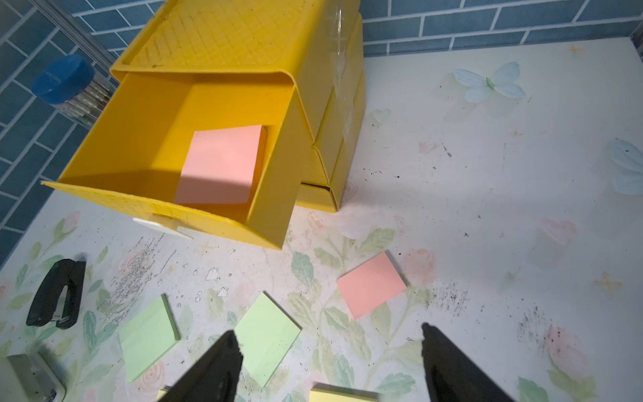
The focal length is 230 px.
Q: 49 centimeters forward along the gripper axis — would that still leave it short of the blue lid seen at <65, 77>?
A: no
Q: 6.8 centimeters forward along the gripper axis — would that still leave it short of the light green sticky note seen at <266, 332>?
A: yes
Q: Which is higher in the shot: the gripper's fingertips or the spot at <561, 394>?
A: the gripper's fingertips
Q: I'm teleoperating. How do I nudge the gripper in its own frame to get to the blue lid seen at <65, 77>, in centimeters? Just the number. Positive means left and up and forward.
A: [31.3, 9.8, 23.9]
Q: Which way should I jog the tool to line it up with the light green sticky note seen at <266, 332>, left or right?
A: left
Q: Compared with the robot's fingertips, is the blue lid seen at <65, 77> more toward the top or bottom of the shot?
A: top
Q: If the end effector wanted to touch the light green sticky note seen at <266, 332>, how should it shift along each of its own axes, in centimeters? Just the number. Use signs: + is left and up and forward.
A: [8.4, -18.5, 13.8]
